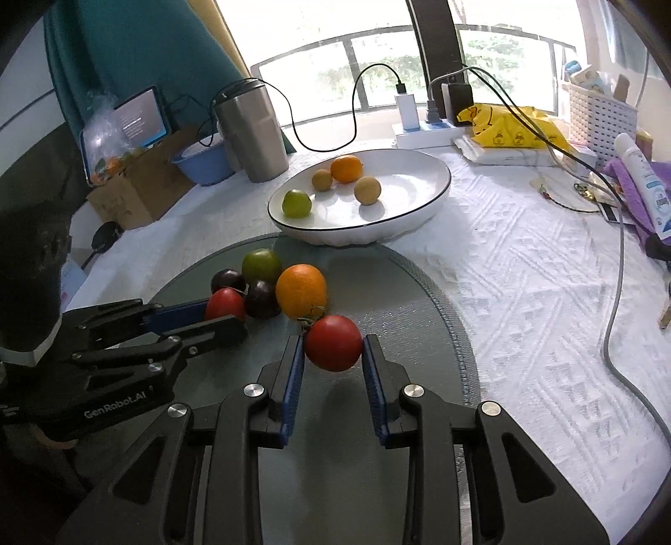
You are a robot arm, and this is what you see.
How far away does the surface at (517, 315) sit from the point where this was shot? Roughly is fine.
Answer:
5 inches or so.
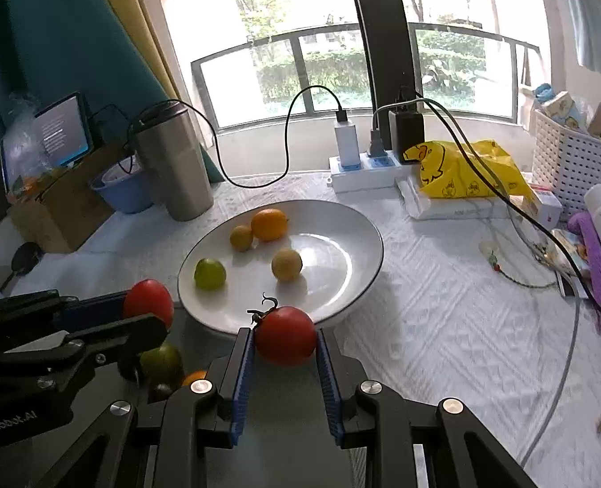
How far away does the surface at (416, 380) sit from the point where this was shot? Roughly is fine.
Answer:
6 inches or so.
